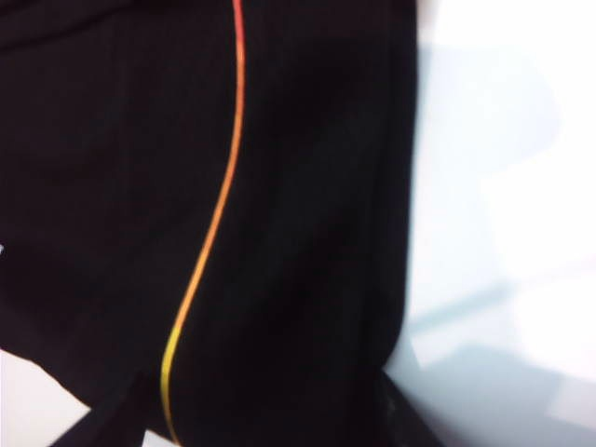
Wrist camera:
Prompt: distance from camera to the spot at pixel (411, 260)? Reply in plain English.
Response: 0.103m or so.

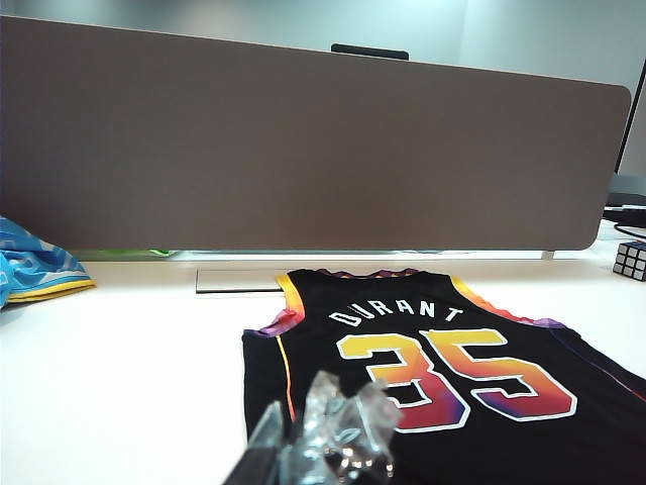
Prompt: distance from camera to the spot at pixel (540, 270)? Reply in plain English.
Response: 0.873m or so.

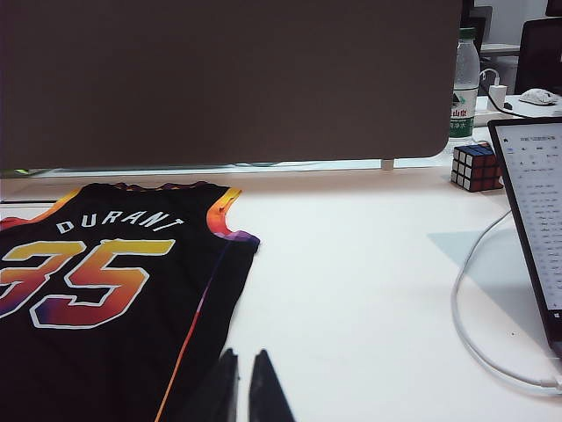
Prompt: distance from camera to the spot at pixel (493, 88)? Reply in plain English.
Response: 1.083m or so.

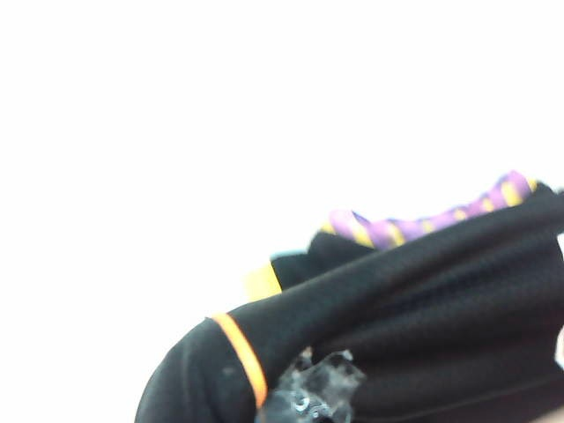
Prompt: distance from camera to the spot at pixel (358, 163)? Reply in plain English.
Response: 0.291m or so.

